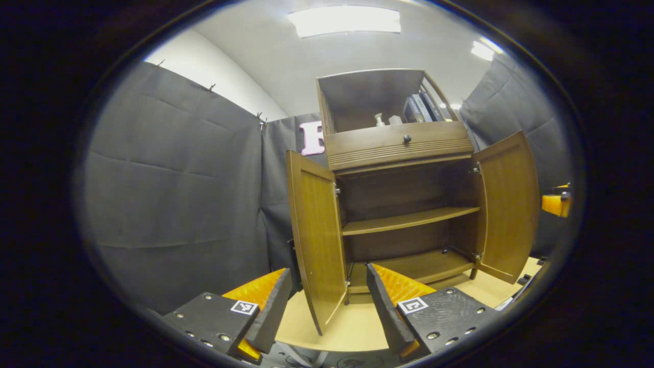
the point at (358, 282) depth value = 53.2 centimetres
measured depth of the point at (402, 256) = 74.9 centimetres
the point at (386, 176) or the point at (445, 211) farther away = the point at (386, 176)
